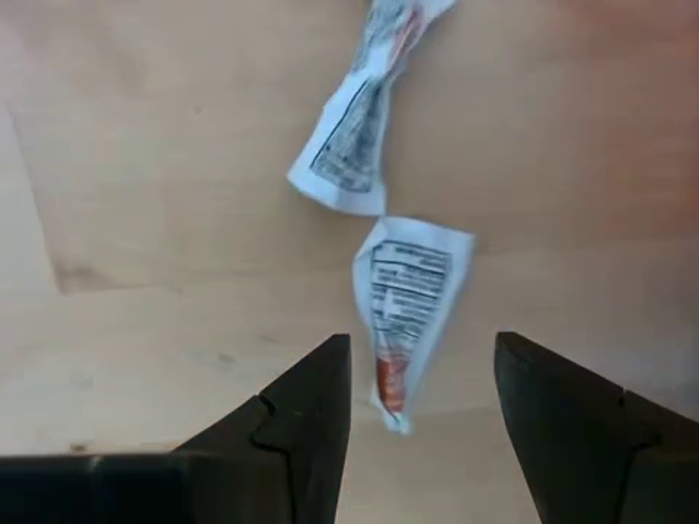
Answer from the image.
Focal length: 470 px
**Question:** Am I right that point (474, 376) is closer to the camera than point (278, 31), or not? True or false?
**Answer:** false

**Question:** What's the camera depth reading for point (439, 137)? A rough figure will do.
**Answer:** 12 cm

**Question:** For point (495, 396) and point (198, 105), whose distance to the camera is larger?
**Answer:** point (495, 396)

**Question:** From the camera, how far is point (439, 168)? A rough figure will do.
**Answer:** 12 cm

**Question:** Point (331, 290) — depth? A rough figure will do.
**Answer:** 13 cm

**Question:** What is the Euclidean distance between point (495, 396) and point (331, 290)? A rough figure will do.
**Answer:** 6 cm

